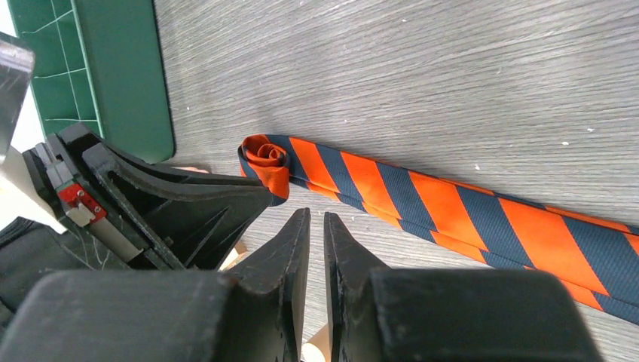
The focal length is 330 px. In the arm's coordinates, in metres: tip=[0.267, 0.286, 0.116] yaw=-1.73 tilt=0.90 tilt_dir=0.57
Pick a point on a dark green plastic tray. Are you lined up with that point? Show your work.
Dark green plastic tray: at (99, 87)
Going straight down, the gripper lands at: (404, 181)
Error right in the picture ~ -0.299 m
Error up in the picture ~ 0.061 m
Picture right, in the arm's axes = (cos(yaw), sin(yaw)) = (cos(-1.73), sin(-1.73)) = (-0.159, -0.987)
Picture up, in the arm's axes = (-sin(yaw), cos(yaw)) = (0.987, -0.159)
Move = error right * picture right + error up * picture up = -0.299 * (-0.159, -0.987) + 0.061 * (0.987, -0.159) = (0.108, 0.285) m
New position = tip + move = (0.267, 0.286) + (0.108, 0.285) = (0.375, 0.571) m
Length of the move = sqrt(0.108**2 + 0.285**2) = 0.305 m
Lined up (within 0.02 m)? 0.305 >= 0.02, so no
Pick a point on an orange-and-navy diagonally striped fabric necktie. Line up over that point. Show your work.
Orange-and-navy diagonally striped fabric necktie: at (513, 233)
Going straight down, the gripper lands at: (404, 181)
Error right in the picture ~ 0.066 m
Error up in the picture ~ -0.020 m
Picture right, in the arm's axes = (cos(yaw), sin(yaw)) = (cos(-1.73), sin(-1.73)) = (-0.159, -0.987)
Picture up, in the arm's axes = (-sin(yaw), cos(yaw)) = (0.987, -0.159)
Move = error right * picture right + error up * picture up = 0.066 * (-0.159, -0.987) + (-0.020) * (0.987, -0.159) = (-0.030, -0.062) m
New position = tip + move = (0.267, 0.286) + (-0.030, -0.062) = (0.237, 0.224) m
Length of the move = sqrt((-0.030)**2 + (-0.062)**2) = 0.069 m
Lined up before moving (within 0.02 m)? 0.069 >= 0.02, so no
